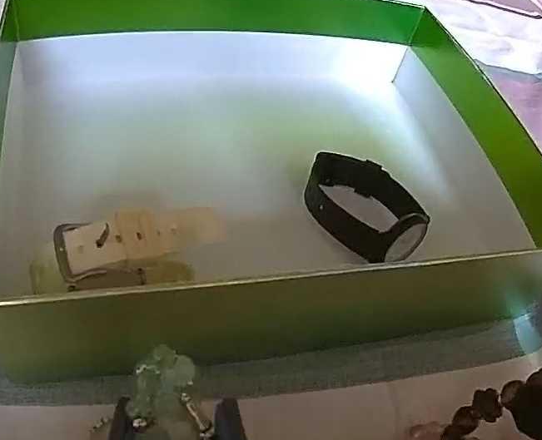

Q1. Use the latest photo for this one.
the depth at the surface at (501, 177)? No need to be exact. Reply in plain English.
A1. Its depth is about 286 millimeters.

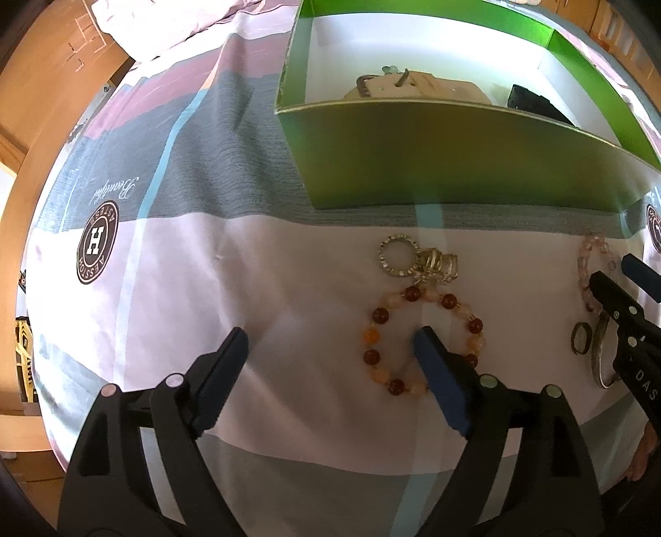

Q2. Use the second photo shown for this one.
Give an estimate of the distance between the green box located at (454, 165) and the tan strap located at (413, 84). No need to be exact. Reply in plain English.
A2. About 40 millimeters, straight-line.

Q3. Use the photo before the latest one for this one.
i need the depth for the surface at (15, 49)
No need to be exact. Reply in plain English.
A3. Maybe 265 millimeters.

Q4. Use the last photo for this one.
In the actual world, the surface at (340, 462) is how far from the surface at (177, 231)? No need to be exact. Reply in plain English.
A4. 168 millimeters

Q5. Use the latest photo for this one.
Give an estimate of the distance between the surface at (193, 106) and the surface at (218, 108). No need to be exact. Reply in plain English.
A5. About 43 millimeters, straight-line.

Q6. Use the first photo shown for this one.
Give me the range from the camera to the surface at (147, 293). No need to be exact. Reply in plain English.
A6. I'd say 152 millimeters.

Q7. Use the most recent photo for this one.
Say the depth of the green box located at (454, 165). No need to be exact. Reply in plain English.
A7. Maybe 95 millimeters.

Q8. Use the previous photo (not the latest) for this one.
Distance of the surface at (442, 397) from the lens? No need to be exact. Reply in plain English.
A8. Looks like 233 millimeters.

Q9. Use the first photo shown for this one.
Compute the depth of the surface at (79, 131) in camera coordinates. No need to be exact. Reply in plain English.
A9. 283 millimeters or so.

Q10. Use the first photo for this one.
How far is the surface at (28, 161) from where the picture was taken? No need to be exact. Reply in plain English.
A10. Its depth is about 261 millimeters.

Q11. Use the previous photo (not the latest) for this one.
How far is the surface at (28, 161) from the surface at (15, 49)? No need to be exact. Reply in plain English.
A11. Estimated: 72 millimeters.

